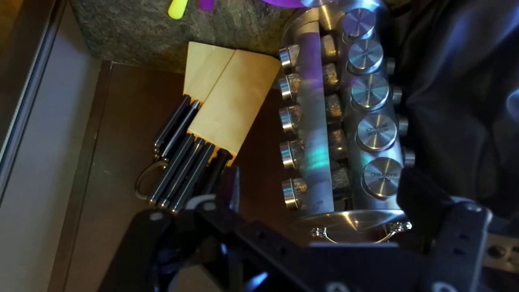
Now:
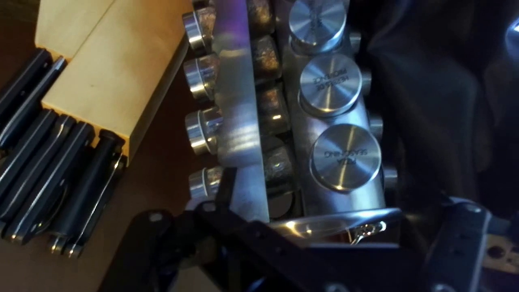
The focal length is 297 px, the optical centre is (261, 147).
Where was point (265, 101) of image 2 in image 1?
[332, 138]
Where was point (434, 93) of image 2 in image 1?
[453, 137]
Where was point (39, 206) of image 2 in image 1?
[187, 193]
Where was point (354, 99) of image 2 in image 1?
[392, 142]
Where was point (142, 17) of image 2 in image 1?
[245, 73]
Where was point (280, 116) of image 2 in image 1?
[342, 148]
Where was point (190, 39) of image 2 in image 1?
[283, 93]
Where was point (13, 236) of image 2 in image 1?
[173, 210]
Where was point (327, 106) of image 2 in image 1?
[373, 145]
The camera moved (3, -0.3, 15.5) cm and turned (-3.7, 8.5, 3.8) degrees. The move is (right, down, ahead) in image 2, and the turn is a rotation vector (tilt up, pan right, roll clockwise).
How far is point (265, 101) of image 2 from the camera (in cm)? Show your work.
Same point in image 1: (332, 138)
Lens distortion: small
Corrected for the turn = (332, 138) rotated by (3.7, -8.5, -3.8) degrees = (286, 116)
Parallax in x = 286 - 265 = 21 px
Pixels from centre = 286 - 261 = 25 px
Depth = (focal length · move right - pixels from centre · move ahead) / parallax = (297 · 3 - 25 · 15.5) / 21 = (891 - 387.5) / 21 = 503.5 / 21 = 24.0 cm
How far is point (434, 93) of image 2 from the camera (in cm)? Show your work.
Same point in image 1: (453, 137)
Lens distortion: small
Corrected for the turn = (453, 137) rotated by (3.7, -8.5, -3.8) degrees = (395, 109)
Parallax in x = 395 - 434 = -39 px
Pixels from centre = 395 - 261 = 134 px
Depth = (focal length · move right - pixels from centre · move ahead) / parallax = (297 · 3 - 134 · 15.5) / (-39) = (891 - 2077) / (-39) = -1186 / (-39) = 30.4 cm
